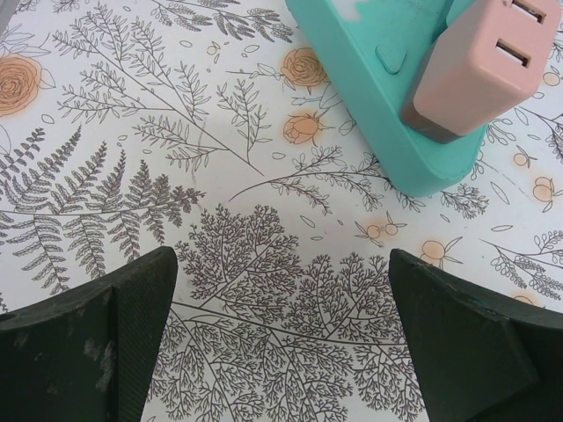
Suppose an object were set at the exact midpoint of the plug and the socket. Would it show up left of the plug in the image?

yes

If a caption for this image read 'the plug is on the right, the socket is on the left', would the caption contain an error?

no

